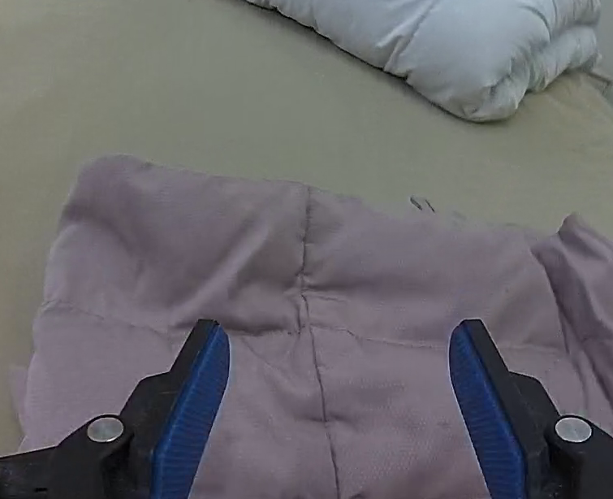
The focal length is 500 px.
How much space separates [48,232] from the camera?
0.954 feet

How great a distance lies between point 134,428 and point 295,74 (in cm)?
51.7

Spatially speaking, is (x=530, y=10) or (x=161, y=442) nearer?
(x=161, y=442)

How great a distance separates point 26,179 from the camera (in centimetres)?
31.5

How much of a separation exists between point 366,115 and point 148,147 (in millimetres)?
236

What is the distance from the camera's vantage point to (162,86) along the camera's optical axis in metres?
0.450

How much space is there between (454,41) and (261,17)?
0.274 meters

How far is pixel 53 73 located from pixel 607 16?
79.97 inches

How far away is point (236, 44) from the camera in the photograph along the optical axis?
56.6cm

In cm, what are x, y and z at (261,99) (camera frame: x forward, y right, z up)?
(47.5, -4.6, 14.6)

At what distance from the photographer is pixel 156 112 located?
41.5 centimetres

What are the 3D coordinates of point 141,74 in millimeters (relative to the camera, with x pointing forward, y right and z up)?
(456, -165, 169)

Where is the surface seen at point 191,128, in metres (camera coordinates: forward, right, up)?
(0.411, -0.099, 0.102)

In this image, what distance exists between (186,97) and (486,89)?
1.235ft

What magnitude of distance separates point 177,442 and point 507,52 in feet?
2.069

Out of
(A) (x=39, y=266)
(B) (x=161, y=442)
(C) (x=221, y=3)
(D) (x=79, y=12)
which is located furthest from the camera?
(C) (x=221, y=3)

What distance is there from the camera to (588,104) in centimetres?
79.3

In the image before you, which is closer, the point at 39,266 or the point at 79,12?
the point at 39,266

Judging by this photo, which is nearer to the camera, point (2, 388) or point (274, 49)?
point (2, 388)

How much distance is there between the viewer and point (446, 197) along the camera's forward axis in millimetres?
426

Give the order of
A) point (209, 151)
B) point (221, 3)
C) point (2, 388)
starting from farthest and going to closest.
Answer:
point (221, 3) → point (209, 151) → point (2, 388)

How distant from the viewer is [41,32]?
469mm

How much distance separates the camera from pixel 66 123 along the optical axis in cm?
37.0
